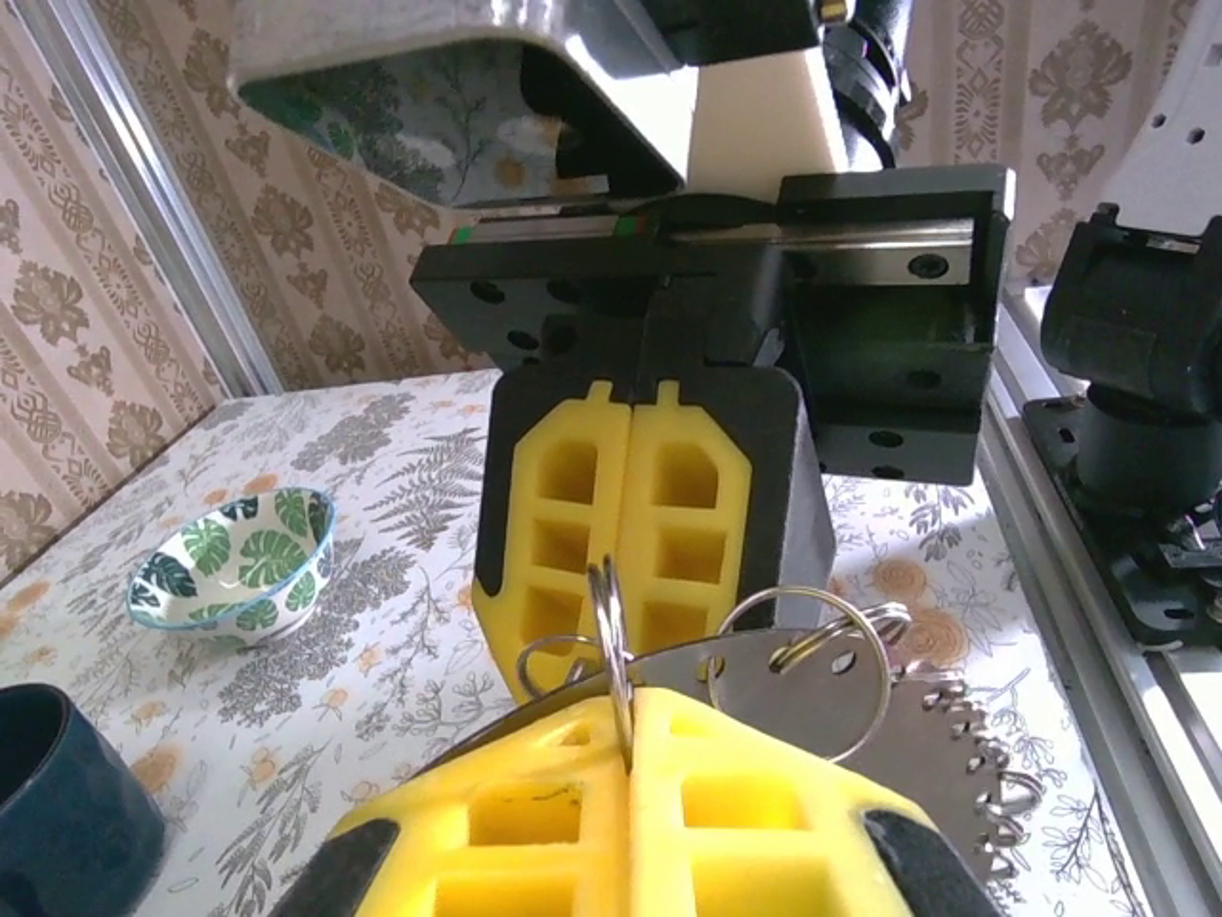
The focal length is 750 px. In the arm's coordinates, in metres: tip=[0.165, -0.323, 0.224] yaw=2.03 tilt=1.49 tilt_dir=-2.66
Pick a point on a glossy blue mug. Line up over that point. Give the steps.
Glossy blue mug: pixel (83, 830)
Spot straight below the gripper: below the picture
Error right in the picture ≈ -0.257 m
Error up in the picture ≈ 0.116 m
Picture right, in the arm's axes = (cos(yaw), sin(yaw)) = (cos(2.03), sin(2.03)) = (-0.443, 0.896)
Picture up, in the arm's axes = (-sin(yaw), cos(yaw)) = (-0.896, -0.443)
Move = error right × picture right + error up × picture up = -0.257 × (-0.443, 0.896) + 0.116 × (-0.896, -0.443) = (0.010, -0.282) m
Goal = tip + move = (0.165, -0.323) + (0.010, -0.282) = (0.175, -0.605) m
Distance to move = √(0.010² + (-0.282)²) = 0.282 m
Lined up to begin with (within 0.02 m)? 0.282 ≥ 0.02, so no
